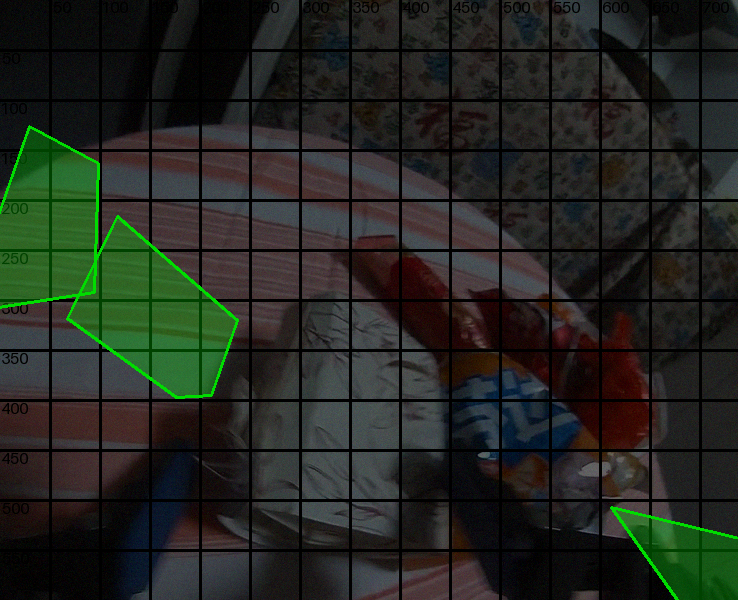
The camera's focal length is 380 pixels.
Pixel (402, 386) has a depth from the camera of 124 mm.
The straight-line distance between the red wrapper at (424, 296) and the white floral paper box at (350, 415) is 110 mm.
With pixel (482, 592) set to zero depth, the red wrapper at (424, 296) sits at 72 mm.
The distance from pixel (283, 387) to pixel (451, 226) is 278 mm.
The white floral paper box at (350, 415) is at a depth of 102 mm.
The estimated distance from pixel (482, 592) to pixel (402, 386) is 110 mm.
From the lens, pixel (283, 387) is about 101 mm away.
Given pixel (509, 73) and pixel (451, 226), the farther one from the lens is pixel (509, 73).
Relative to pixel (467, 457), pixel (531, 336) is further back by 85 mm.
